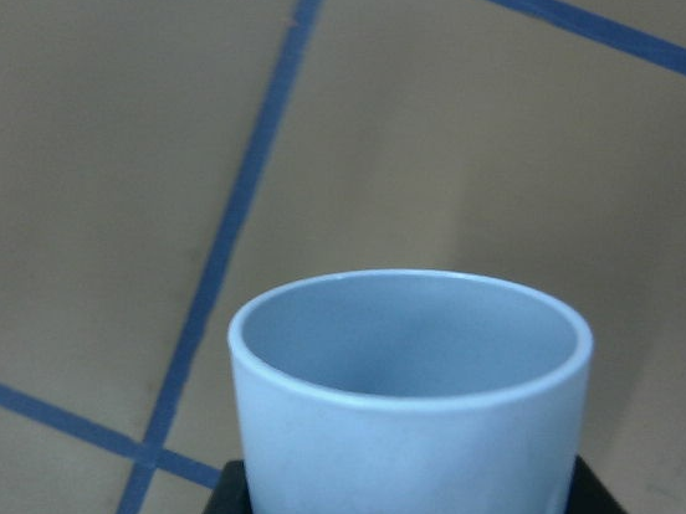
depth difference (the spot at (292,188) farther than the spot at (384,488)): 144 mm
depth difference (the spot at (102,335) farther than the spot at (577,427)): 88 mm
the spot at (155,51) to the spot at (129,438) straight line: 168 mm
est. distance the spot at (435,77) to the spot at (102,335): 180 mm
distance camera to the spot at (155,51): 245 mm
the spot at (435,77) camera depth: 238 mm
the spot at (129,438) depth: 256 mm
